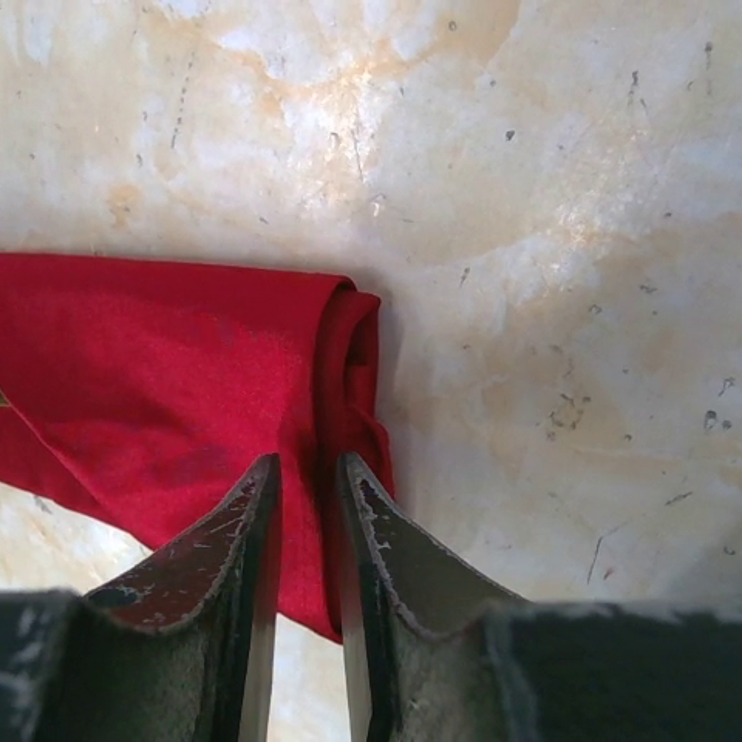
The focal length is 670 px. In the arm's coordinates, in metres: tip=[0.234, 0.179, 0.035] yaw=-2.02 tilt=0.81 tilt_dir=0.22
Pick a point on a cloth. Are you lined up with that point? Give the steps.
Cloth: at (173, 370)
Spot straight below the gripper: (329, 455)
Gap right in the picture ≈ -0.050 m
Gap up in the picture ≈ 0.012 m
Picture right, in the arm's axes = (cos(yaw), sin(yaw)) = (cos(-2.02), sin(-2.02)) = (-0.434, -0.901)
Picture up, in the arm's axes = (-sin(yaw), cos(yaw)) = (0.901, -0.434)
Move = gap right × picture right + gap up × picture up = -0.050 × (-0.434, -0.901) + 0.012 × (0.901, -0.434) = (0.033, 0.040) m
Target = tip + move = (0.234, 0.179) + (0.033, 0.040) = (0.267, 0.219) m
Distance to move = √(0.033² + 0.040²) = 0.052 m
Lined up (within 0.02 m)? 0.052 ≥ 0.02, so no
